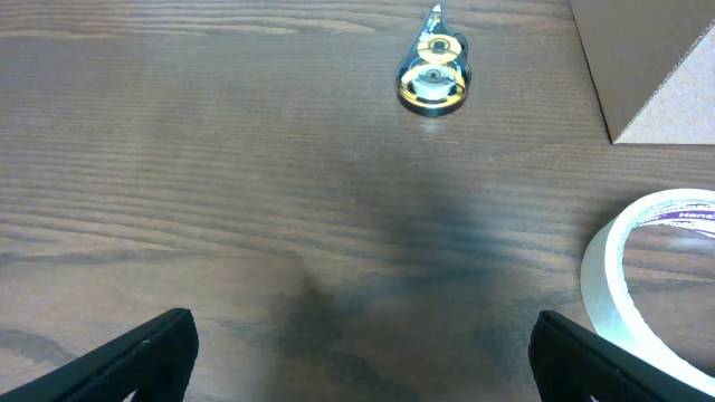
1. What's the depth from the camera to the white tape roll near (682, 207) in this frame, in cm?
16.7
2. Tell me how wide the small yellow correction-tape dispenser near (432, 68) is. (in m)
0.046
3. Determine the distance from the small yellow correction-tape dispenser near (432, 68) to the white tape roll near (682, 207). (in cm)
14.8
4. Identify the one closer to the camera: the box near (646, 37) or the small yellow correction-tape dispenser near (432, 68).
box
